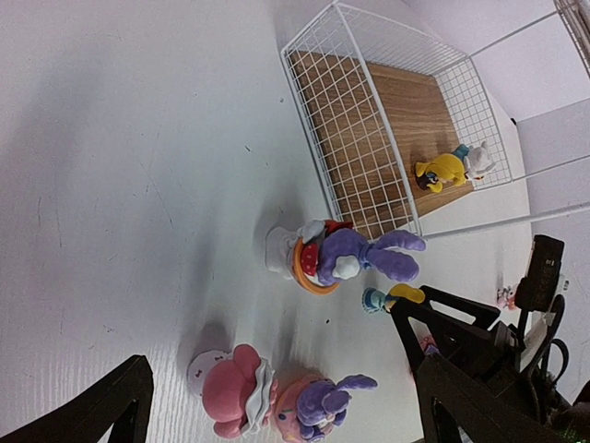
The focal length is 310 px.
distance from camera to the spot at (442, 302)? Answer: Approximately 0.245m.
Compared with the spot at (252, 396), is the spot at (553, 127) closer to the camera? Answer: No.
Distance of the spot at (277, 140) from the lens? Answer: Approximately 0.257m.
Is it more than 0.16m from the camera to the spot at (242, 143)? Answer: Yes.
What is the distance between the camera and the spot at (277, 317)? Answer: Approximately 0.230m.
how far the spot at (553, 127) from the spot at (277, 140) Answer: Approximately 0.909m.
